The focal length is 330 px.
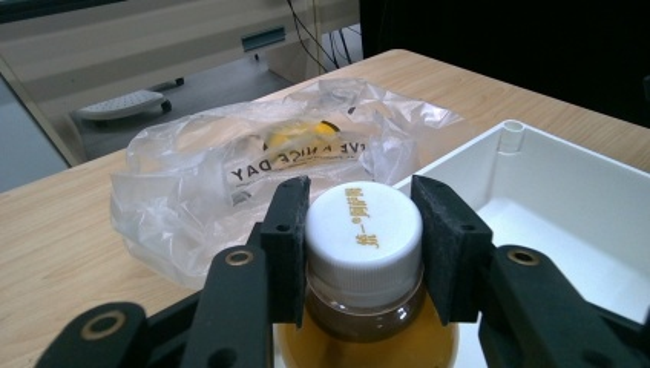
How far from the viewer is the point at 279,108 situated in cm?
36.3

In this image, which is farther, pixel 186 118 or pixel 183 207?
pixel 186 118

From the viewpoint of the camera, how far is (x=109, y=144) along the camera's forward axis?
1645 millimetres

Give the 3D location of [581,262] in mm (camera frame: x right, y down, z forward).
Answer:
(211, 65, 271)

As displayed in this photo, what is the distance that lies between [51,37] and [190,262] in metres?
1.317

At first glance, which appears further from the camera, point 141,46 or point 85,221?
point 141,46

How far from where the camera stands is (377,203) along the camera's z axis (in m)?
0.093

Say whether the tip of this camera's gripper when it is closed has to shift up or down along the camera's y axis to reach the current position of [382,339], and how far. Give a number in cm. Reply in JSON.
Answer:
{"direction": "down", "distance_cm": 3.2}

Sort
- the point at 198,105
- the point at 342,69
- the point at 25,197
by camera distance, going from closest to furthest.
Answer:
the point at 25,197 < the point at 342,69 < the point at 198,105

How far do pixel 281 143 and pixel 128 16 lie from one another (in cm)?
117.9

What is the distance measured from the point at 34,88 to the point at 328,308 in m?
1.480

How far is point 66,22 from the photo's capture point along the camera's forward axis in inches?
42.88

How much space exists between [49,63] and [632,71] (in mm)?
1850

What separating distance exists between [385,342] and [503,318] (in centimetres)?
3.1

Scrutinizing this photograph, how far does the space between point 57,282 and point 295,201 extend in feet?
1.075

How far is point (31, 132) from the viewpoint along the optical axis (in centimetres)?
116.4

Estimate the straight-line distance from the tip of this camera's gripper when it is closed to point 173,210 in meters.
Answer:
0.187

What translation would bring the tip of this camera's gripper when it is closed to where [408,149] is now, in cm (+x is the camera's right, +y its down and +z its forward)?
(7.4, -4.3, 22.4)

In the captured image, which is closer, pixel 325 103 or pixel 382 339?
pixel 382 339

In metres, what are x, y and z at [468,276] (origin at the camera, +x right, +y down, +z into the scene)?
(0.032, 0.021, 0.074)

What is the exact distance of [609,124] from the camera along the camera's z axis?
0.422 meters

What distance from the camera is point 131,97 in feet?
5.834

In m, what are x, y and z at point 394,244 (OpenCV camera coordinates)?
(0.017, 0.015, 0.081)

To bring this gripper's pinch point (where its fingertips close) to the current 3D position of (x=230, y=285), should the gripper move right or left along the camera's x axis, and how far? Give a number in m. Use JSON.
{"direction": "left", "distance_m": 0.027}

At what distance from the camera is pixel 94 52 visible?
1.171 metres

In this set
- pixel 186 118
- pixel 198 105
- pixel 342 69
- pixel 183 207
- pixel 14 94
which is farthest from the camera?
pixel 198 105

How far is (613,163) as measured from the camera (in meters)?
0.246
